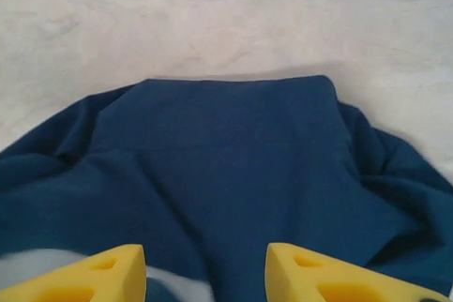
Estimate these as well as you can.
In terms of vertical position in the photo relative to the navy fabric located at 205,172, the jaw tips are further down.
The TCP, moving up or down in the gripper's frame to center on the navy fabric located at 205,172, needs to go 108 millimeters down.
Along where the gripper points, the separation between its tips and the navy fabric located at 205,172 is 204 millimeters.
